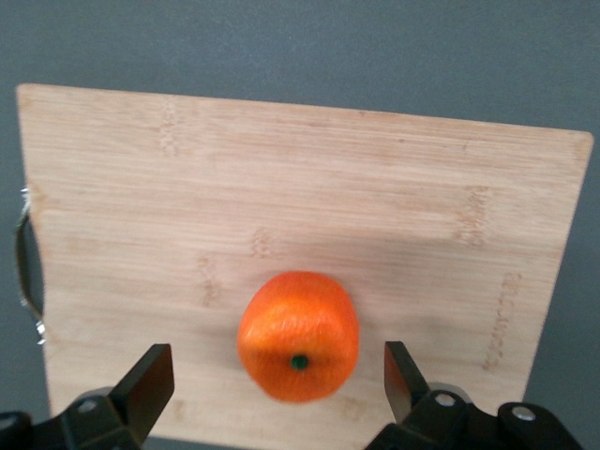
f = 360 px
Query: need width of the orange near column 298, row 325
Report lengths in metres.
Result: 0.06 metres
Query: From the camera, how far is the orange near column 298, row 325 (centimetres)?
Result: 18 centimetres
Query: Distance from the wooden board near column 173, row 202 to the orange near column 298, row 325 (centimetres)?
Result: 11 centimetres
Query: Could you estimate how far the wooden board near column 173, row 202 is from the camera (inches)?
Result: 9 inches
